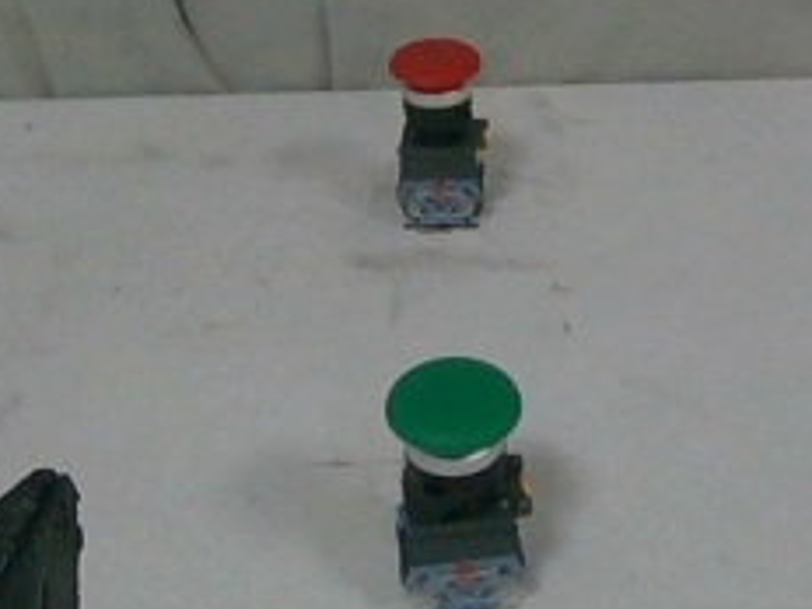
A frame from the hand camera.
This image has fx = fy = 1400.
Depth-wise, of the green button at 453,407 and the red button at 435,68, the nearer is the green button.
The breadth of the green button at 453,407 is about 3.8 centimeters.
